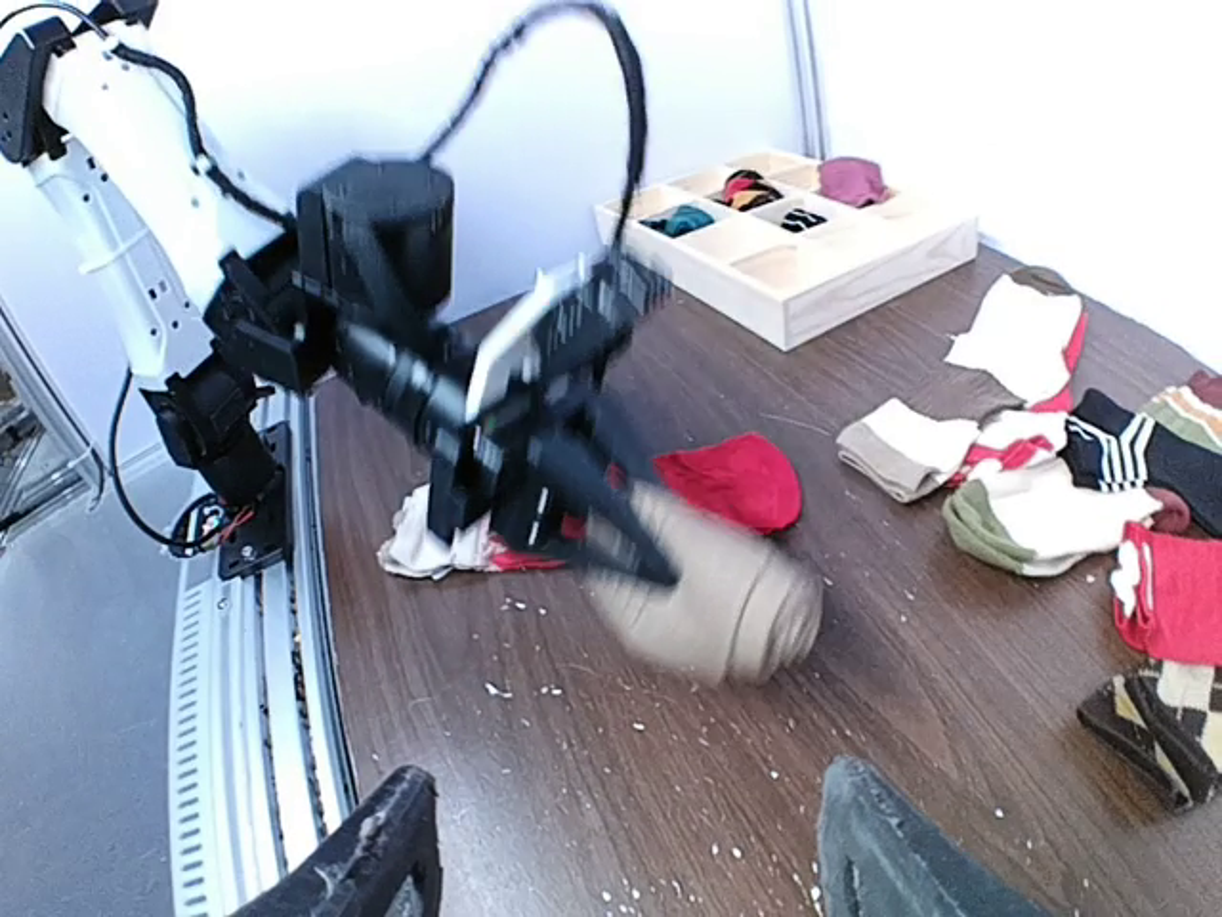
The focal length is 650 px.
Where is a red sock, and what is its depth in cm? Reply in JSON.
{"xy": [1169, 577], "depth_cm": 26.5}
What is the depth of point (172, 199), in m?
0.26
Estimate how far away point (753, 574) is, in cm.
23.8
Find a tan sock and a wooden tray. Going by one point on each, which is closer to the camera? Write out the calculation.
Tan sock: pixel (739, 616), depth ≈ 23.5 cm
Wooden tray: pixel (837, 285), depth ≈ 50.7 cm
Compare the depths: 23.5 < 50.7
Closer to the camera: tan sock
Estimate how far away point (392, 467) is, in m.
0.51
